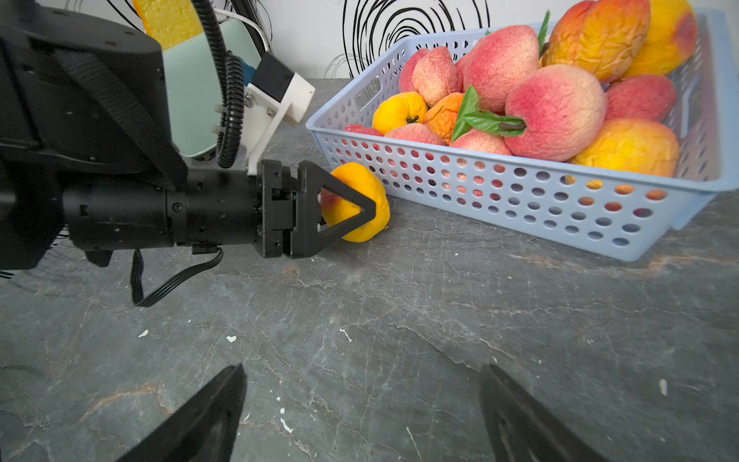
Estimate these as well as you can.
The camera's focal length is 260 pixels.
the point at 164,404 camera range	22.8 cm
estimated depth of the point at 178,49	42.4 cm
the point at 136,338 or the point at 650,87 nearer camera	the point at 650,87
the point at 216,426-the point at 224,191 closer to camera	the point at 216,426
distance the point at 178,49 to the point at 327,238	45.2 cm
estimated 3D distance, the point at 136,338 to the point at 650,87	55.6 cm
